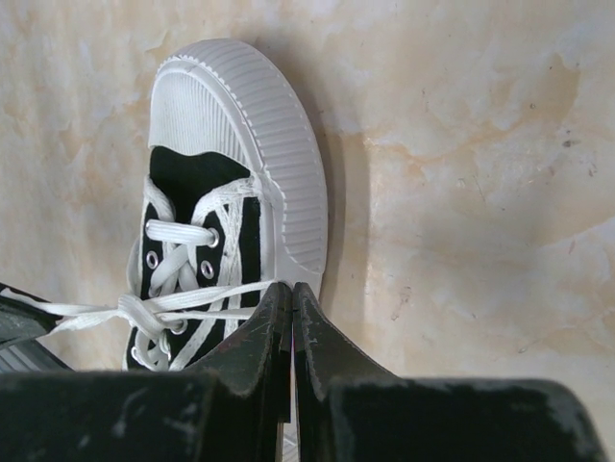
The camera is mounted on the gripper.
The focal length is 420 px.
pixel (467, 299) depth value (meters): 0.164
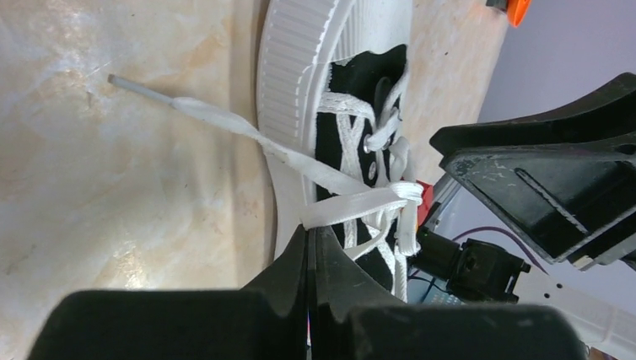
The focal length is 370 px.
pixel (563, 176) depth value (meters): 0.185
